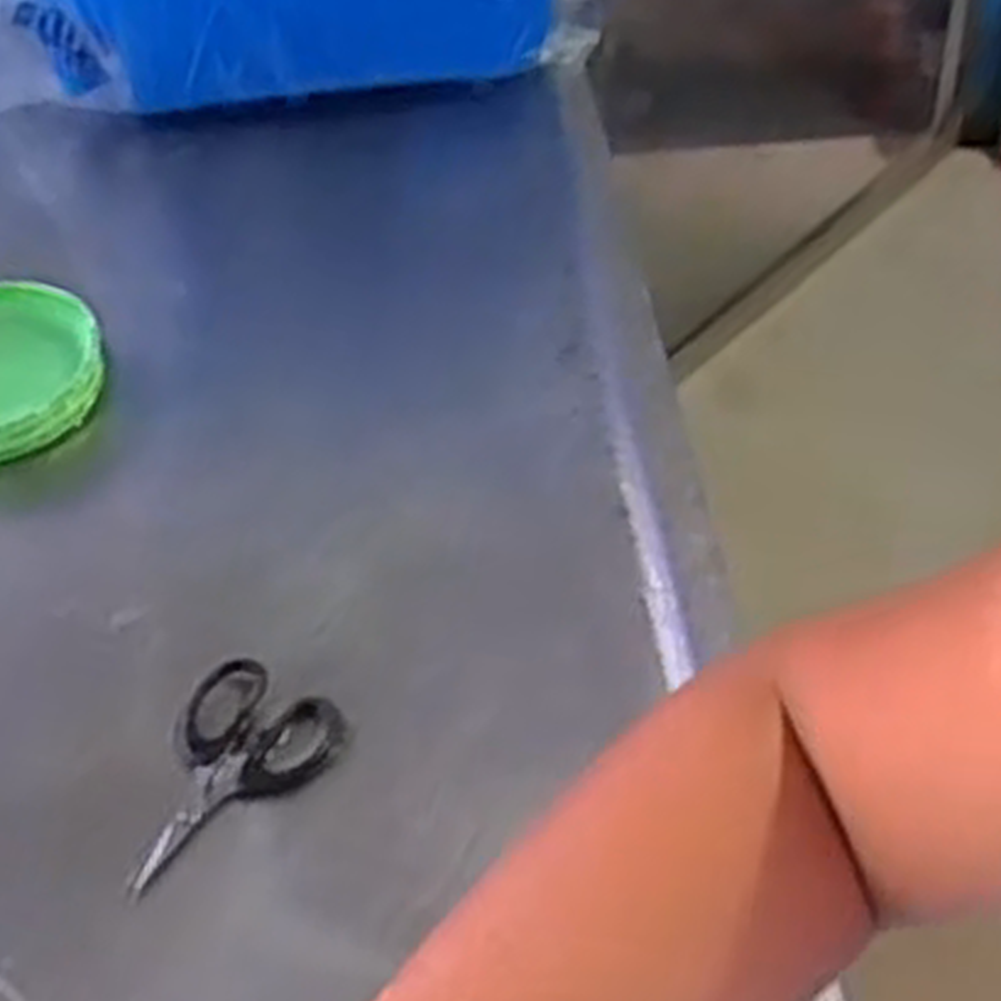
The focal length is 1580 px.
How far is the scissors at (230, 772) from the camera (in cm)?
66.2
